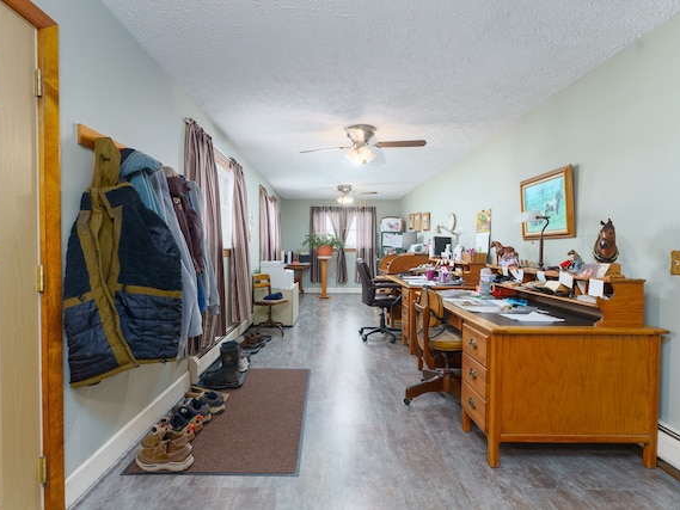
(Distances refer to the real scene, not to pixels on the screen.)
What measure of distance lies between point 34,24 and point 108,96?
1.41ft

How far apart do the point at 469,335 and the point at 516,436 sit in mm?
559

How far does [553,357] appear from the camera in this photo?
1.87 metres

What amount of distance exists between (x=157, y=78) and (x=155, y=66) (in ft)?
0.23

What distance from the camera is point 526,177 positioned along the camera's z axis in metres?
3.21

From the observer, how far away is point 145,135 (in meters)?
2.14

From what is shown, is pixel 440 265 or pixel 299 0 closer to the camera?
pixel 299 0

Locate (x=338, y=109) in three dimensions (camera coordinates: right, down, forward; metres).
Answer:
(-0.01, -1.25, 3.05)

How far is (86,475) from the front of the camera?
1.60 m

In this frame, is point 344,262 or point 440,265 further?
point 344,262

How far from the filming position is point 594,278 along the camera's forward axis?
1.98 metres

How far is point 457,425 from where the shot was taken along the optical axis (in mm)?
2302

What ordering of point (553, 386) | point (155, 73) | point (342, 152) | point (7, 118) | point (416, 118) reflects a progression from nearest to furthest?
point (7, 118) < point (553, 386) < point (155, 73) < point (416, 118) < point (342, 152)

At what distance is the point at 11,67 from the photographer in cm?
125

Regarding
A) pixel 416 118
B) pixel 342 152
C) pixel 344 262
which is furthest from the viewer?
pixel 344 262

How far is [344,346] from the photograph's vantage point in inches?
160

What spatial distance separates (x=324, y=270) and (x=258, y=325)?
3.02 m

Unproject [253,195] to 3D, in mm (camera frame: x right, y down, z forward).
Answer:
(-1291, -892, 5249)

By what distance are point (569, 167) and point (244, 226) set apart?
3.18m

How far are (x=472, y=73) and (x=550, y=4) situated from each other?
0.70 m

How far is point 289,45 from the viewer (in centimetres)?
210

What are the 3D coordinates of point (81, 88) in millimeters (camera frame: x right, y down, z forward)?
(-1175, -755, 1572)
